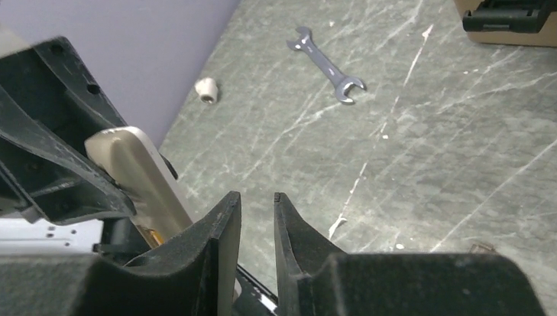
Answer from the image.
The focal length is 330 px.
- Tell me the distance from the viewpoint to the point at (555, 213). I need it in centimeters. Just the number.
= 31.1
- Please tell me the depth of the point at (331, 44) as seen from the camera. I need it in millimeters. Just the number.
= 567
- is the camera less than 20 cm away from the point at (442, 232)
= No
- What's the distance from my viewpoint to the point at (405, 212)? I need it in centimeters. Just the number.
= 39.1
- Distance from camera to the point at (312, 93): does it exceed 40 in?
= No
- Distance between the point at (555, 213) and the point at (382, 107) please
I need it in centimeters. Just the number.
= 22.3
